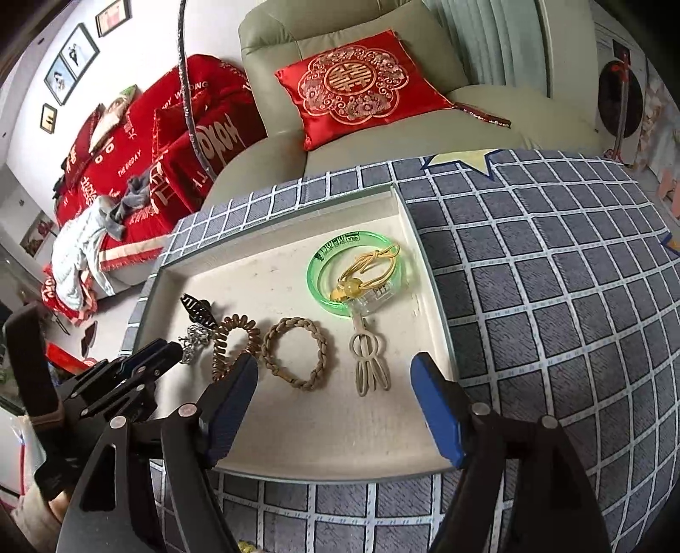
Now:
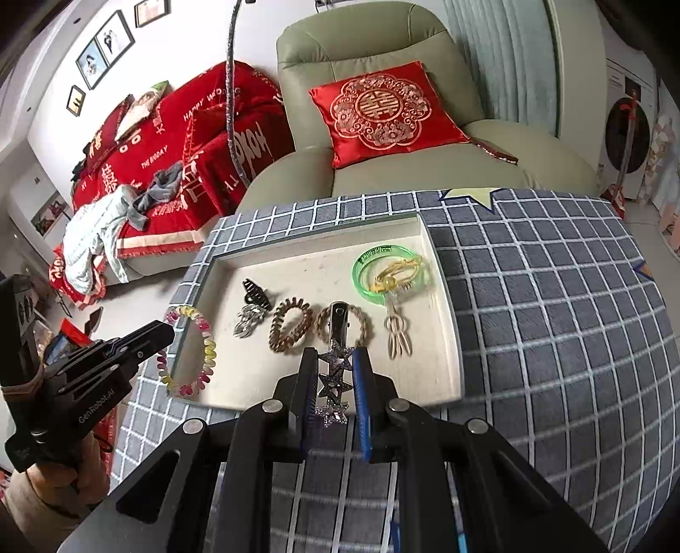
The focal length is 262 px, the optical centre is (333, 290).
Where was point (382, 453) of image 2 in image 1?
on the gripper
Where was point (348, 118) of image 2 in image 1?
[317, 95]
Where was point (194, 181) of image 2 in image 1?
[162, 182]
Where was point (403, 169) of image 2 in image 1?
[380, 141]
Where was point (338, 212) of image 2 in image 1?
[299, 197]
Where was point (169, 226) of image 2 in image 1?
[145, 232]
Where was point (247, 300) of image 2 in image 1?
[192, 318]
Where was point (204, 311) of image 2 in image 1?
[153, 332]
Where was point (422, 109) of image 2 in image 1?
[398, 77]
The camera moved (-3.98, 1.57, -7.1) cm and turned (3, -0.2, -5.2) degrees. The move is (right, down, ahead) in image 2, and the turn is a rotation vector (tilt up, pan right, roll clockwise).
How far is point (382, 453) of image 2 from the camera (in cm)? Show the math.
In image 1: it moves with the camera, so can't triangulate
Depth by eye ≈ 6.3 cm
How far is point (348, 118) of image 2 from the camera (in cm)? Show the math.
In image 1: (317, 95)
Lens distortion: too large to triangulate
Depth by eye ≈ 66.7 cm
